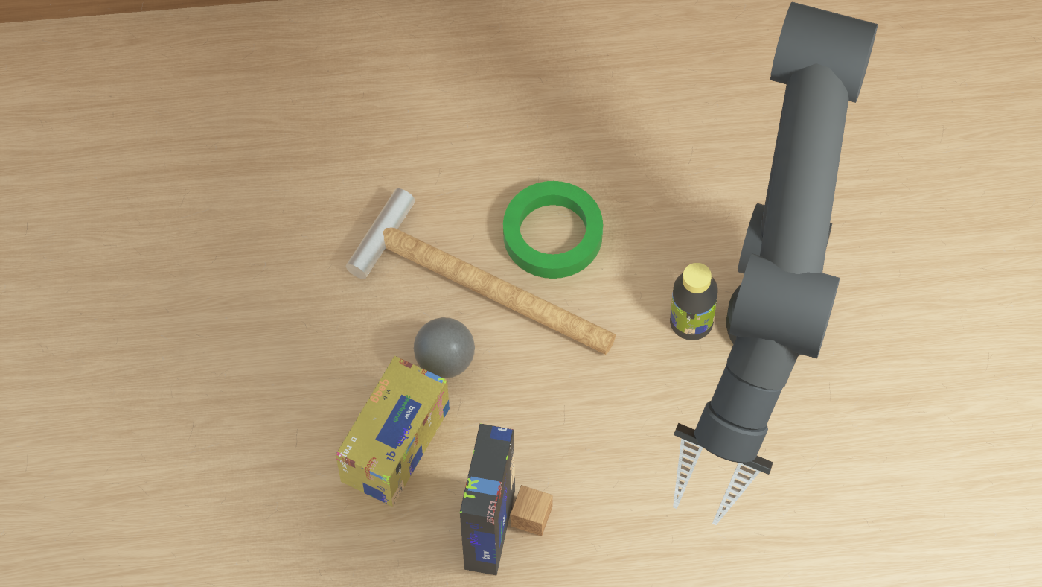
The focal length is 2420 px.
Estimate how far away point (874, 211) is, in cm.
274.5
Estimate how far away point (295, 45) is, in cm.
285.3
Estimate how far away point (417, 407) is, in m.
2.555
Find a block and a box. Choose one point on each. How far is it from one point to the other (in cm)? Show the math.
Block: at (531, 510), depth: about 254.5 cm
Box: at (487, 499), depth: about 241.3 cm
Difference in the image plane: about 5.0 cm
Depth difference = 254.5 - 241.3 = 13.2 cm
Straight-line distance = sqrt(difference in the image plane^2 + depth difference^2) = sqrt(5.0^2 + 13.2^2) = 14.1 cm
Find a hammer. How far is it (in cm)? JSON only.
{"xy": [466, 274], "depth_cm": 268.5}
